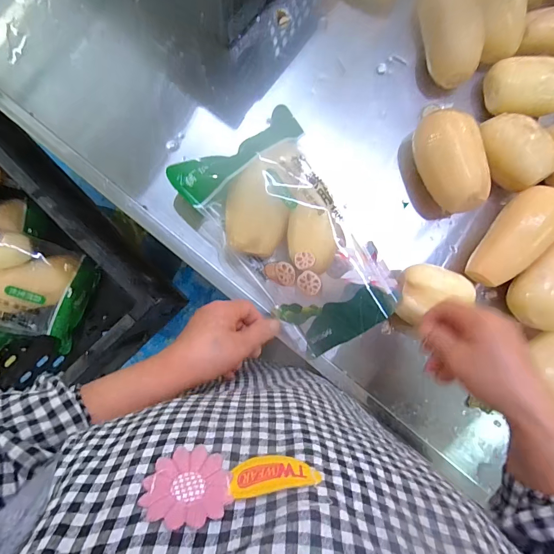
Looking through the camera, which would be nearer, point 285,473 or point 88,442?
point 285,473

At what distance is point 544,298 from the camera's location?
44.1cm

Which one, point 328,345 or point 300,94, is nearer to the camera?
point 328,345

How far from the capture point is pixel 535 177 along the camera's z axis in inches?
17.66

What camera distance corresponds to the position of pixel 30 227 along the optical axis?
0.596 metres

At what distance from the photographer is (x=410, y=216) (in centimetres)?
49.9

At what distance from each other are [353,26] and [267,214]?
0.320m

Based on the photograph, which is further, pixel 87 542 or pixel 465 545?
pixel 465 545

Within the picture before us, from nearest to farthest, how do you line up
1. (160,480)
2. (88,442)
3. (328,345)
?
(160,480) → (88,442) → (328,345)

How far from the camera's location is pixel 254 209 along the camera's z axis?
1.382 feet

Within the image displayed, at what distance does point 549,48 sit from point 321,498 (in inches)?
24.24

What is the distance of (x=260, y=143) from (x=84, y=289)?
1.284 feet

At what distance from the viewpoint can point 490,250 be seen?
1.488 ft

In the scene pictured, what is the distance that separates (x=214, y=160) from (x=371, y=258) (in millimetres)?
224

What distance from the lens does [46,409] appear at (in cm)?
28.4

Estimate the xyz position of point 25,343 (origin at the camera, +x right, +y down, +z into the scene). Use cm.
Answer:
(-44.3, 11.7, 63.5)

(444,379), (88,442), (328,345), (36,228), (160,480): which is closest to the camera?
(160,480)

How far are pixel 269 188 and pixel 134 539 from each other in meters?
0.343

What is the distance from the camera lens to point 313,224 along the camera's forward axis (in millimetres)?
409

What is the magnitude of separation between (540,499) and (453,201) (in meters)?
0.317

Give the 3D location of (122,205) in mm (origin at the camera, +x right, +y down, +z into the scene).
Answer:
(-195, -90, 453)

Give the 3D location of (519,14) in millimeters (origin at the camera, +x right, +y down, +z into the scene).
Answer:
(307, -333, 456)

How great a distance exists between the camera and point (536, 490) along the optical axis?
0.277 metres
